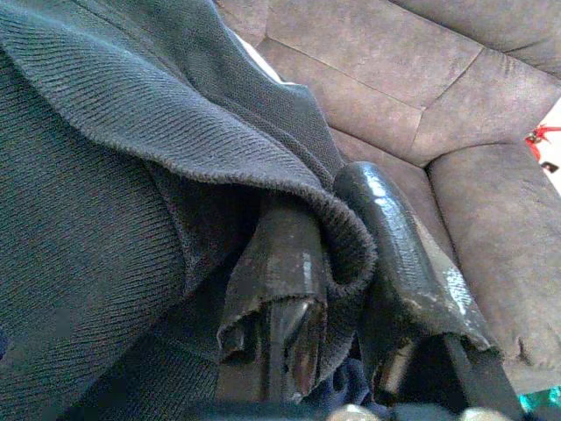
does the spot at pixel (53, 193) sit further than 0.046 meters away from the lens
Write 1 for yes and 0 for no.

1

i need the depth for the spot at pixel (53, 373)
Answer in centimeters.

That's 6.9 centimeters.

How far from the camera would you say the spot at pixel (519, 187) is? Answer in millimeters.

About 799 millimeters from the camera.

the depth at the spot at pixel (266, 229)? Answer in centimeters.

It's about 6.3 centimeters away.

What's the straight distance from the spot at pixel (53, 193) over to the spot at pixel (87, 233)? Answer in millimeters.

Looks like 13 millimeters.

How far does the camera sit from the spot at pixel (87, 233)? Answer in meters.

I'd estimate 0.081 meters.

